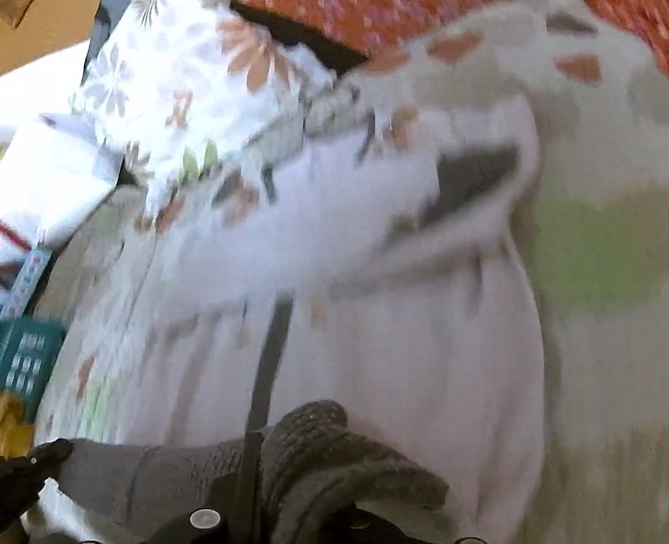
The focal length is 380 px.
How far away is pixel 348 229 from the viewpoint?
1.111 ft

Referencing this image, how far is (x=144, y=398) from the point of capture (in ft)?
1.204

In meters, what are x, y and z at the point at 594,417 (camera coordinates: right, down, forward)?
(0.136, 0.063, 0.152)

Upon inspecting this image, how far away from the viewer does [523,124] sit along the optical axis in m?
0.273

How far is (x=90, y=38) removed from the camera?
647 mm

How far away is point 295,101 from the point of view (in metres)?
0.581

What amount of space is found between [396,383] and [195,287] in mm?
310

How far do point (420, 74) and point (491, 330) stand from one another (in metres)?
0.365

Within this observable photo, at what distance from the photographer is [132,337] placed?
475mm

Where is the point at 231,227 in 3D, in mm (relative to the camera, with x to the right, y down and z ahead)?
(-132, -61, 487)

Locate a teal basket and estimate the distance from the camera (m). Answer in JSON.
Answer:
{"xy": [23, 350], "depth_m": 0.591}

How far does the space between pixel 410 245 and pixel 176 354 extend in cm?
27.0

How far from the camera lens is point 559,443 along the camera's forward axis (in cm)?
15.5

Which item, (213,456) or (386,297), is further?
(386,297)

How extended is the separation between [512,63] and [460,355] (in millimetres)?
353

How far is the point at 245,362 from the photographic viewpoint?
31.2 cm

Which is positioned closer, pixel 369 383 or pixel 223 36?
pixel 369 383

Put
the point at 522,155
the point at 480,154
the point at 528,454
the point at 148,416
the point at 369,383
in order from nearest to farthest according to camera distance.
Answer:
the point at 528,454 < the point at 369,383 < the point at 522,155 < the point at 480,154 < the point at 148,416

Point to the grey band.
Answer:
(154,469)
